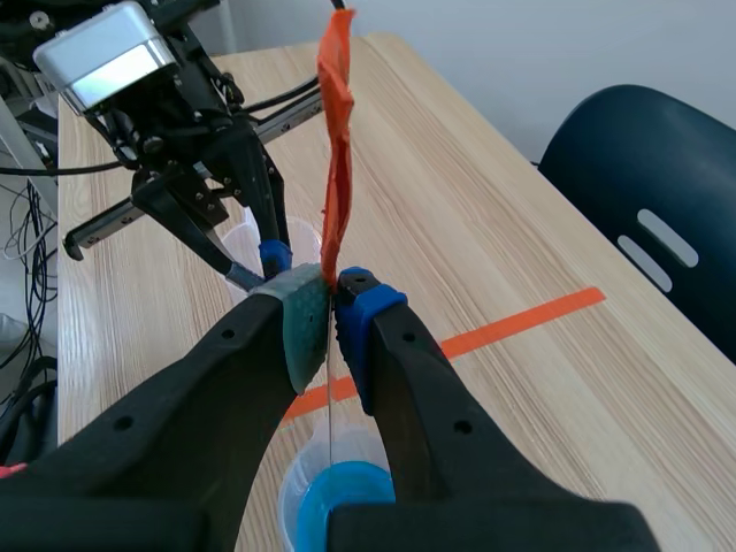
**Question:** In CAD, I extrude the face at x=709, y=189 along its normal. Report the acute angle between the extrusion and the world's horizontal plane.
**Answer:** about 29 degrees

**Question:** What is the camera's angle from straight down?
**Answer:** about 39 degrees

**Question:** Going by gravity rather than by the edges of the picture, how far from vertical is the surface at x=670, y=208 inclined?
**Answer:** about 9 degrees

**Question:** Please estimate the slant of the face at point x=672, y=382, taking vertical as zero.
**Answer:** about 90 degrees

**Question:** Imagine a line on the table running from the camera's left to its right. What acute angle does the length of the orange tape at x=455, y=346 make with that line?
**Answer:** about 22 degrees

